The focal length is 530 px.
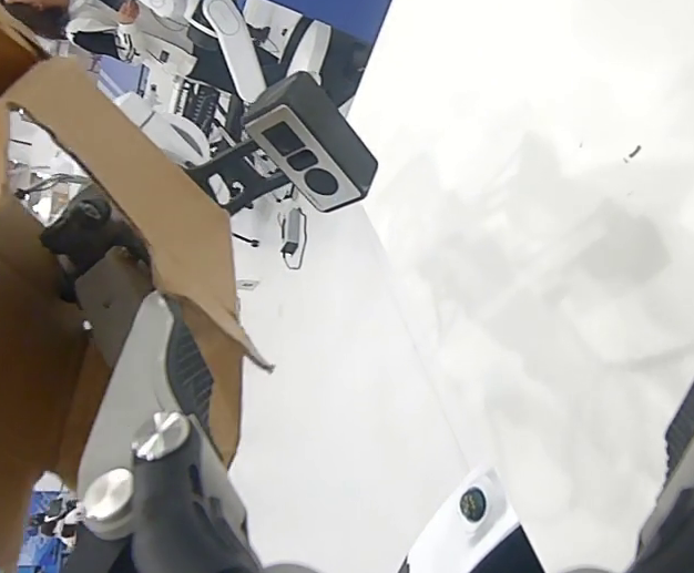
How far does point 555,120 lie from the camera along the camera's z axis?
331 mm

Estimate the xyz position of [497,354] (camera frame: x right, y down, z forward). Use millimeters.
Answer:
(104, 44, 348)

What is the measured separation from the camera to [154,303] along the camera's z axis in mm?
124

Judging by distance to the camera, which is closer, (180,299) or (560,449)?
(180,299)

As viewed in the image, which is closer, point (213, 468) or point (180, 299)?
point (213, 468)

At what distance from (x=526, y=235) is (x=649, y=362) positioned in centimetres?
12.4

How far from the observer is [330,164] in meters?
0.269

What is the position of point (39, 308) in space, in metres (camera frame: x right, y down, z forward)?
(-0.114, 0.008, 0.216)

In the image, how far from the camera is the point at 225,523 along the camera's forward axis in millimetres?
85

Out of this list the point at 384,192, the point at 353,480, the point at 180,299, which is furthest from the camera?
the point at 353,480

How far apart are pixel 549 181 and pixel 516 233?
4.2cm

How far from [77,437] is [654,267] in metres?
0.259

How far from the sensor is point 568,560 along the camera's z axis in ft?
0.888

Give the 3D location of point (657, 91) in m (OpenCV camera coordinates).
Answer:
(0.170, -0.106, 0.261)

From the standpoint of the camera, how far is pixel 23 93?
0.149 m

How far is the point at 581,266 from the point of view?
0.293 m

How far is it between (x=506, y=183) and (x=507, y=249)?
0.051 m

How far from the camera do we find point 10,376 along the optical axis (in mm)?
185

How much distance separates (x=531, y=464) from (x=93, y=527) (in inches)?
10.71

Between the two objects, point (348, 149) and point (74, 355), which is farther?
point (348, 149)

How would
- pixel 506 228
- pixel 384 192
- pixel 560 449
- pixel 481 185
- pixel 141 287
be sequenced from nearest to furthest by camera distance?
pixel 141 287 → pixel 560 449 → pixel 506 228 → pixel 481 185 → pixel 384 192

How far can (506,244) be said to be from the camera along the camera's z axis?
359mm

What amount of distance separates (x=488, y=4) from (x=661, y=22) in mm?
201
